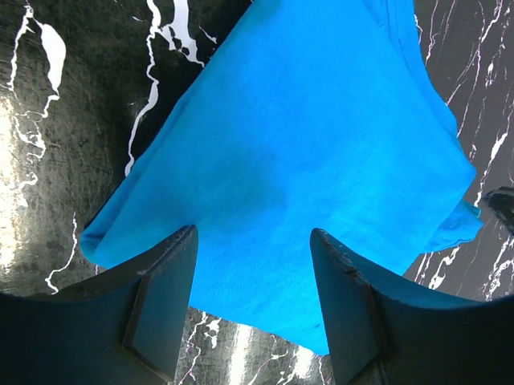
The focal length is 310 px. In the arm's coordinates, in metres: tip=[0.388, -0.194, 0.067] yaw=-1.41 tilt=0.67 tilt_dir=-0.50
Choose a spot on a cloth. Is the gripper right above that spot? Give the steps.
Cloth: at (315, 123)
Where the gripper would land: (240, 222)
Gap right in the picture ≈ 0.042 m
Gap up in the picture ≈ 0.049 m
Picture right, in the arm's axes = (cos(yaw), sin(yaw)) = (cos(-1.41), sin(-1.41)) = (0.160, -0.987)
Picture up, in the arm's axes = (-sin(yaw), cos(yaw)) = (0.987, 0.160)
Move = gap right · picture right + gap up · picture up = 0.042 · (0.160, -0.987) + 0.049 · (0.987, 0.160) = (0.055, -0.034) m
Goal = tip + move = (0.388, -0.194) + (0.055, -0.034) = (0.443, -0.228) m
Distance to move = √(0.055² + (-0.034)²) = 0.065 m
Lined up (within 0.02 m)? 0.065 ≥ 0.02, so no
